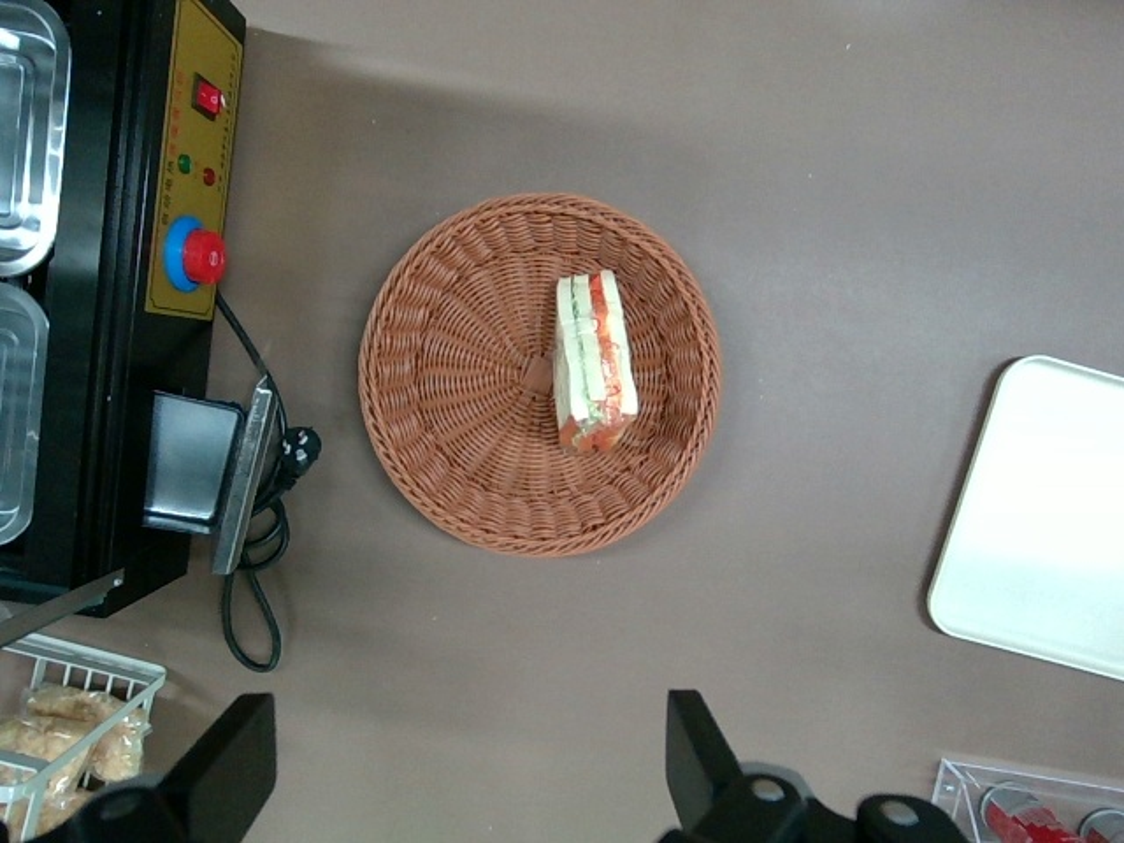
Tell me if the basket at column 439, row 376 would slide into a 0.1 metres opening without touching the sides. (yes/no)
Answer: no
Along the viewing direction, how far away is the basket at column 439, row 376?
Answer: 0.588 metres
